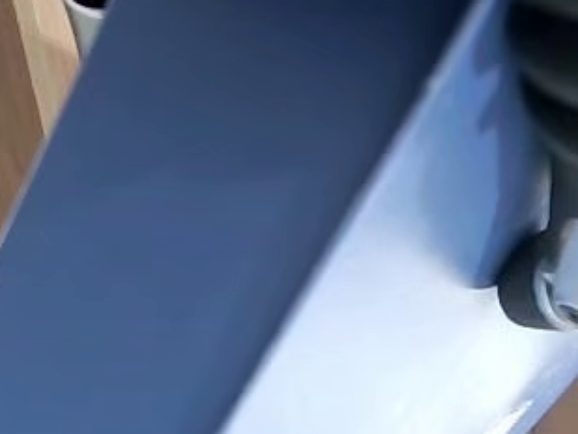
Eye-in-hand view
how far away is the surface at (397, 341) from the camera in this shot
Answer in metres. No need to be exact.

0.09 metres

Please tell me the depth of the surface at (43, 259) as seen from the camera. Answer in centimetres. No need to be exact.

8 centimetres

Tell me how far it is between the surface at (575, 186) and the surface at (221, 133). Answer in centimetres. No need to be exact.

5 centimetres

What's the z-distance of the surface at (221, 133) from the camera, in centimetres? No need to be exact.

7 centimetres

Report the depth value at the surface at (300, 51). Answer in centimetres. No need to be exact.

7 centimetres

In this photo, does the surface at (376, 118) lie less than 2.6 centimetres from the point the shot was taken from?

No

